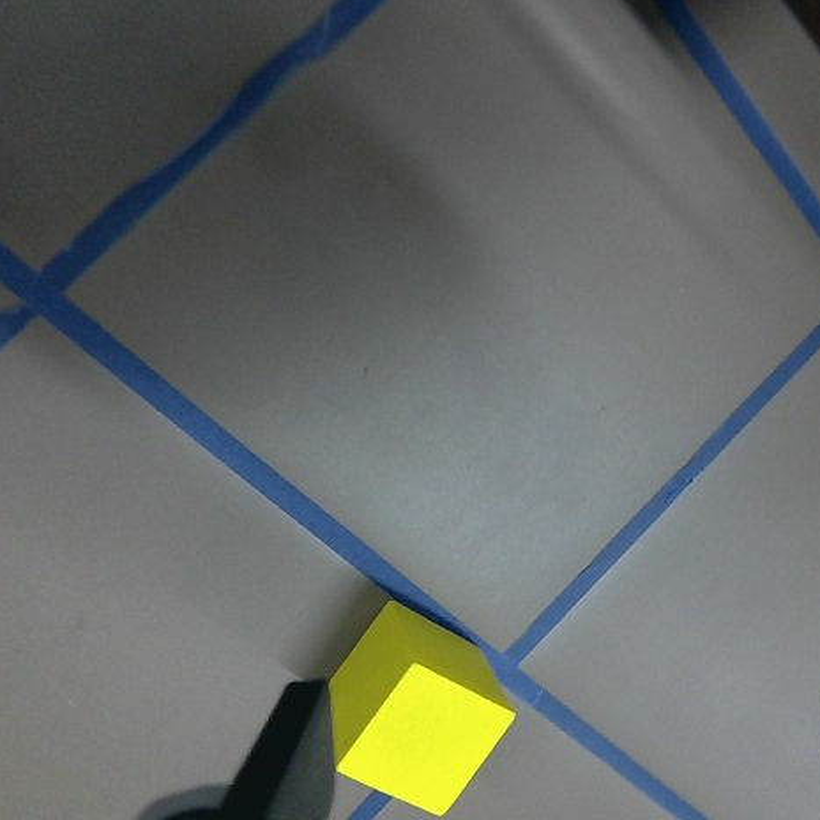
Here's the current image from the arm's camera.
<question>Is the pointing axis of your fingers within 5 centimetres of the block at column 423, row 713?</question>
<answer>No.</answer>
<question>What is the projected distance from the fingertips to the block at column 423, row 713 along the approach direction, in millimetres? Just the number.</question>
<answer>141</answer>
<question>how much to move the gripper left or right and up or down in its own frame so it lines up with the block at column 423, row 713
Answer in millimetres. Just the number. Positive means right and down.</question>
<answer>-47, 78</answer>
